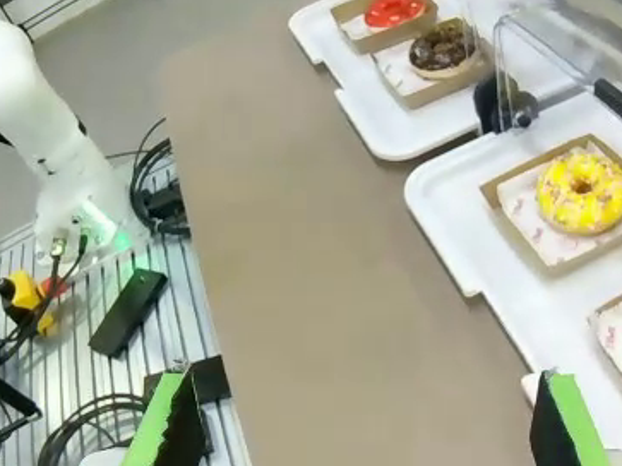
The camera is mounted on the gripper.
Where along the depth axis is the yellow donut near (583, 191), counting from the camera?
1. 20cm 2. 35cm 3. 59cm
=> 3
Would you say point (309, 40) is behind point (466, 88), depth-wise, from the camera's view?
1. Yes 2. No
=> 1
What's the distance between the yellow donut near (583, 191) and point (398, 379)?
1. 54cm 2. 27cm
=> 2
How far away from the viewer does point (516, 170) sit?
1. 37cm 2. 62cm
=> 2
